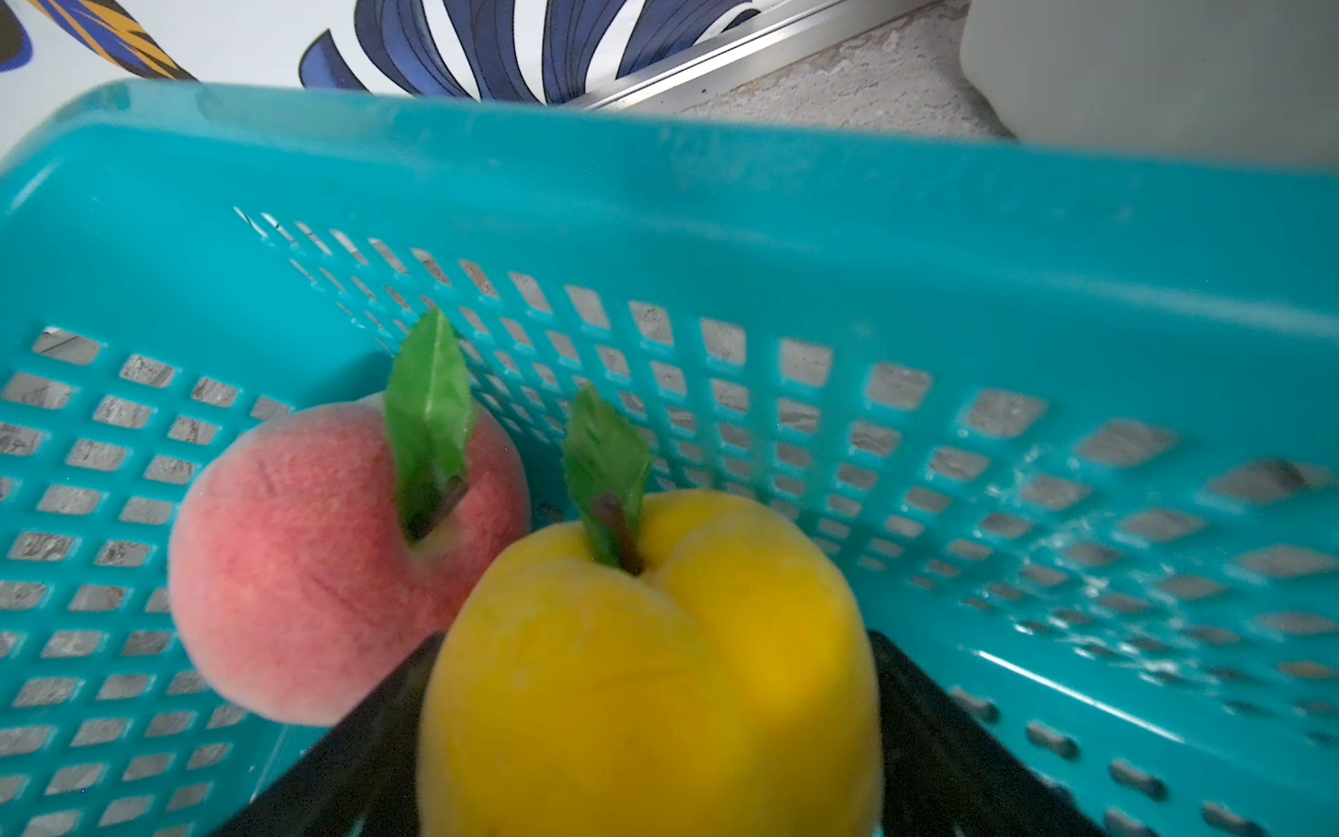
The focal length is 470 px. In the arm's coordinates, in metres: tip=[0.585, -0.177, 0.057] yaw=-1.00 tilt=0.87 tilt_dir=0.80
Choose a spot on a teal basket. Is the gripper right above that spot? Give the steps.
Teal basket: at (1001, 356)
Spot straight below the gripper: (659, 661)
Error right in the picture: about 0.049 m
Error up in the picture: about 0.032 m
Picture right, in the arm's axes = (cos(yaw), sin(yaw)) = (cos(-1.00), sin(-1.00)) = (0.540, -0.841)
Picture up, in the arm's axes = (-sin(yaw), cos(yaw)) = (0.841, 0.540)
Move = error right * picture right + error up * picture up = 0.049 * (0.540, -0.841) + 0.032 * (0.841, 0.540) = (0.053, -0.024) m
New position = tip + move = (0.585, -0.177) + (0.053, -0.024) = (0.638, -0.201) m
Length of the move = sqrt(0.053^2 + (-0.024)^2) = 0.058 m
Lined up (within 0.02 m)? 0.058 >= 0.02, so no
